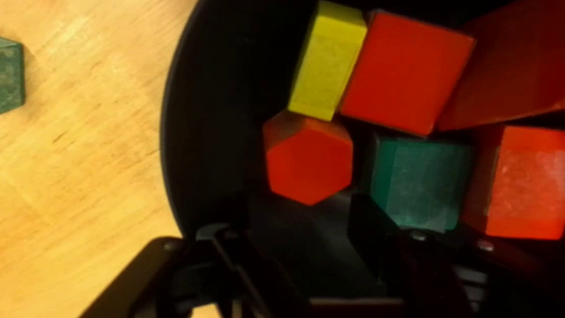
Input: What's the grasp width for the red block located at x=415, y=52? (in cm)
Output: 3.5
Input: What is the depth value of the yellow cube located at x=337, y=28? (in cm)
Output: 12.8
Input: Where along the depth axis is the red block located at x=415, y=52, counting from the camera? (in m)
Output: 0.129
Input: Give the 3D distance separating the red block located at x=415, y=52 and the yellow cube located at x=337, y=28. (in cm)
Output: 2.8
